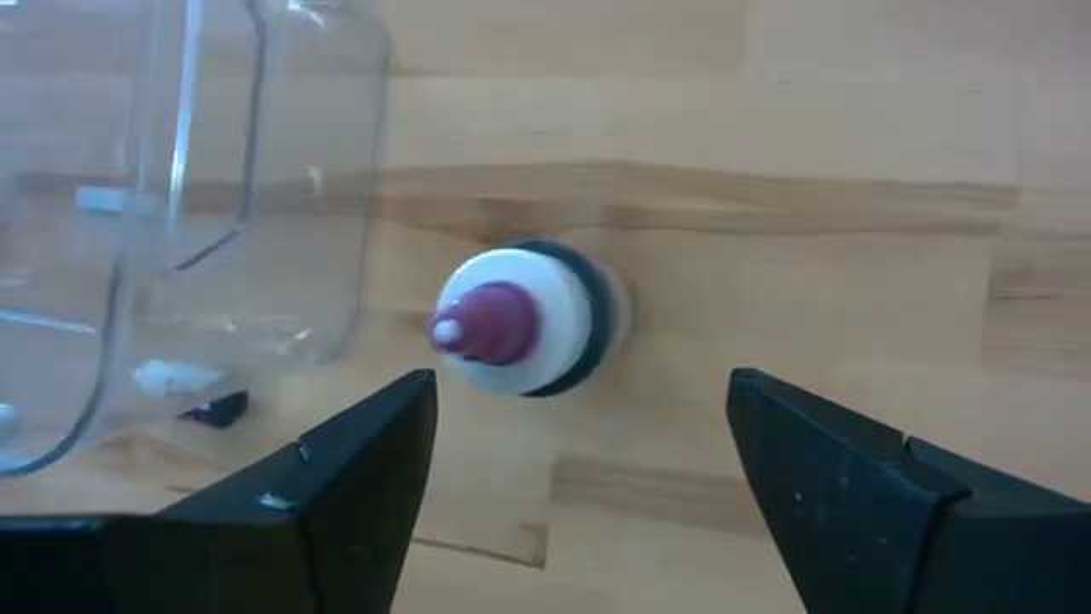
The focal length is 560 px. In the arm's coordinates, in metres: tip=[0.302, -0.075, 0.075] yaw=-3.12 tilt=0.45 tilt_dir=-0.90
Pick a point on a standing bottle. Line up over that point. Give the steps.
Standing bottle: at (520, 319)
Going straight down, the gripper lands at: (645, 359)
Offset right in the picture ≈ -0.021 m
Offset up in the picture ≈ 0.015 m
Picture right, in the arm's axes = (cos(yaw), sin(yaw)) = (cos(-3.12), sin(-3.12)) = (-1.000, -0.022)
Picture up, in the arm's axes = (-sin(yaw), cos(yaw)) = (0.022, -1.000)
Move = offset right × picture right + offset up × picture up = -0.021 × (-1.000, -0.022) + 0.015 × (0.022, -1.000) = (0.021, -0.015) m
Goal = tip + move = (0.302, -0.075) + (0.021, -0.015) = (0.323, -0.090) m
Distance to move = √(0.021² + (-0.015)²) = 0.026 m
Lined up to begin with (within 0.02 m)? 0.026 ≥ 0.02, so no
